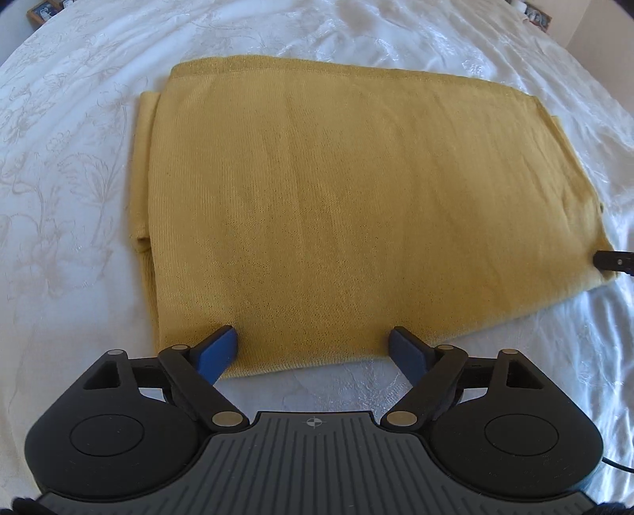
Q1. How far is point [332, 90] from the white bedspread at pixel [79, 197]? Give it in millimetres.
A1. Just about 213 millimetres.

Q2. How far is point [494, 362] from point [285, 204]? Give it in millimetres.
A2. Just about 130 millimetres.

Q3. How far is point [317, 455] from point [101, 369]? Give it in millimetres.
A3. Just about 73 millimetres.

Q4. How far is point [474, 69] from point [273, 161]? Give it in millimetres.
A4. Just about 321 millimetres.

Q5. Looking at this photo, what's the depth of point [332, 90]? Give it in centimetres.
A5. Its depth is about 21.1 centimetres.

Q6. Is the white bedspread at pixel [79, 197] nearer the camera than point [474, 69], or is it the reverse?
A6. Looks like the white bedspread at pixel [79, 197].

